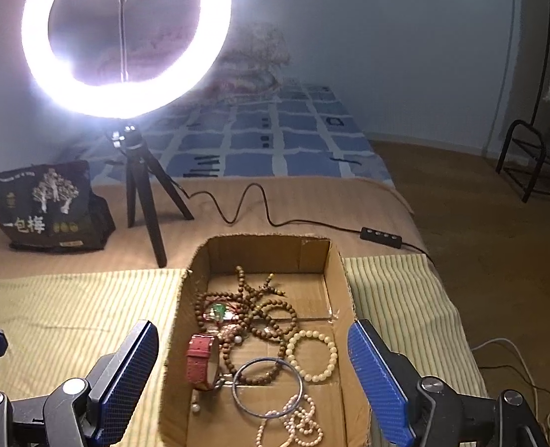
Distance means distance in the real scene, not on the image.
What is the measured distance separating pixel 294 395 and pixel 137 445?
168 mm

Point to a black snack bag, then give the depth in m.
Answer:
(51, 210), 0.407 m

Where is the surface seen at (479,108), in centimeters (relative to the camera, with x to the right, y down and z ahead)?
(129.1, -73.5, 151.7)

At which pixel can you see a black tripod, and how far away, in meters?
[145,205], 0.408 meters

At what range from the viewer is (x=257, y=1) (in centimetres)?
123.7

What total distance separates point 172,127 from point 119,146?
0.61 meters

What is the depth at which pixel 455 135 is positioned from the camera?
64.93 inches

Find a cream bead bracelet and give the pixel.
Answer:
(332,355)

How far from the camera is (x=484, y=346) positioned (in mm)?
642

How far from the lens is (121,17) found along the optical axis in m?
0.26

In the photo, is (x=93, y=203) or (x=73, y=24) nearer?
(x=73, y=24)

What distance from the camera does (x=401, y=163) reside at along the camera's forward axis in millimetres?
1485

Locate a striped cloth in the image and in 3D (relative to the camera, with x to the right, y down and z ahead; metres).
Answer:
(60, 325), at (-0.286, 0.134, 0.321)

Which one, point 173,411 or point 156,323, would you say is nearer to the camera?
point 173,411

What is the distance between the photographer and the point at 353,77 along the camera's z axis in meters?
1.49

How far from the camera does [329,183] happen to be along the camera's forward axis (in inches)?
24.31

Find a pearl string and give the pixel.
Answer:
(294, 429)

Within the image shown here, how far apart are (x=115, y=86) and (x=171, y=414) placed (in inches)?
14.46

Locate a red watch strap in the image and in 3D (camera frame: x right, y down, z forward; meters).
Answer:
(202, 360), at (-0.063, 0.122, 0.249)

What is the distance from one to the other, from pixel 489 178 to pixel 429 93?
1.948 feet

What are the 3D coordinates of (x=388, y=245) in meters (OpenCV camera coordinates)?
(0.183, 0.033, 0.467)

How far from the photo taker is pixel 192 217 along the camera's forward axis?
1.718 feet
